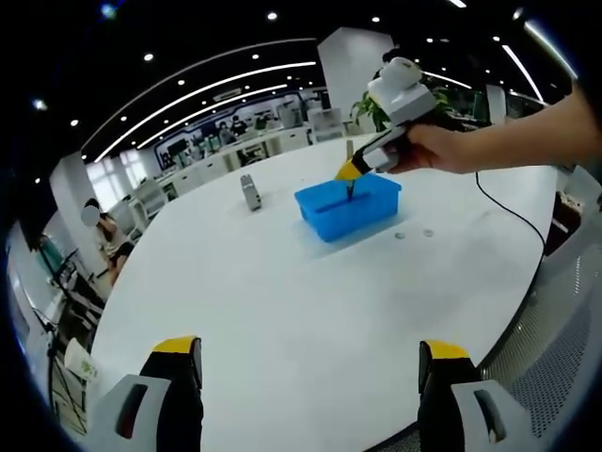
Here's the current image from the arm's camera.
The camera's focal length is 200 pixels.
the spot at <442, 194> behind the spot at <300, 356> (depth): 18.6 cm.
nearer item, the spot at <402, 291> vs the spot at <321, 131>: The spot at <402, 291>.
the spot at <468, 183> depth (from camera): 39.0 cm.
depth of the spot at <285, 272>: 28.4 cm.
